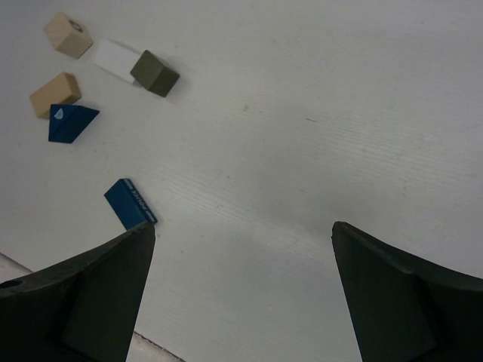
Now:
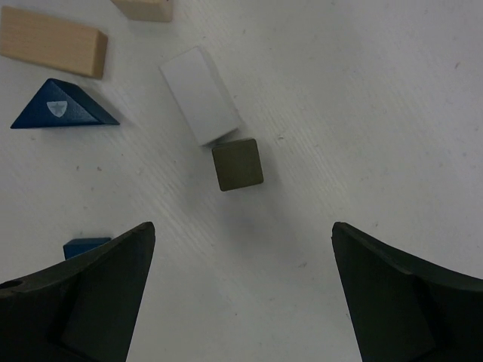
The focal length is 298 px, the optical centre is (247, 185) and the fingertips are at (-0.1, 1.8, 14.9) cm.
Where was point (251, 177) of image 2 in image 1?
[156, 67]
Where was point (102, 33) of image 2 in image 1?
[68, 73]
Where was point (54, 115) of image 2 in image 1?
[59, 118]
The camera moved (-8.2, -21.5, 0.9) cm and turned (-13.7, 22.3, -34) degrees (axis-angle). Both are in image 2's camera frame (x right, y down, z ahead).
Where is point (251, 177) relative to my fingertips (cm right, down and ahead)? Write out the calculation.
Match in image 1: (156, 67)
Lens distortion: small
With the camera's turn undone = (156, 67) rotated by (13.7, -22.3, 34) degrees = (130, -141)
Parallax in y = -141 - 177 = -318 px
Pixels from centre = -141 - 185 = -326 px
Depth = (focal length * move down - pixels from centre * move ahead) / parallax = (298 * (-21.5) - (-326) * 0.9) / (-318) = (-6407 - (-293.4)) / (-318) = -6113.6 / (-318) = 19.2 cm
Right of the camera = (x - centre x) * depth / focal length = (251 - 247) * 19.2 / 298 = 0.3 cm
Down from the camera = (y - centre y) * depth / focal length = (177 - 185) * 19.2 / 298 = -0.5 cm
Offset = (right, down, depth) - fingertips = (0.3, -0.5, 19.2) - (-0.1, 1.8, 14.9) = (0.4, -2.3, 4.3) cm
Between the fingers? no
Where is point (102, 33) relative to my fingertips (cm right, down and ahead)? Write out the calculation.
Match in image 1: (68, 73)
Lens distortion: small
With the camera's turn undone = (68, 73) rotated by (13.7, -22.3, 34) degrees = (-10, -270)
Parallax in y = -270 - 33 = -303 px
Pixels from centre = -270 - 185 = -455 px
Depth = (focal length * move down - pixels from centre * move ahead) / parallax = (298 * (-21.5) - (-455) * 0.9) / (-303) = (-6407 - (-409.5)) / (-303) = -5997.5 / (-303) = 19.8 cm
Right of the camera ~ -9.8 cm
Down from the camera ~ -10.3 cm
Offset = (right, down, depth) - fingertips = (-9.8, -10.3, 19.8) - (-0.1, 1.8, 14.9) = (-9.7, -12.1, 4.9) cm
Between the fingers? no
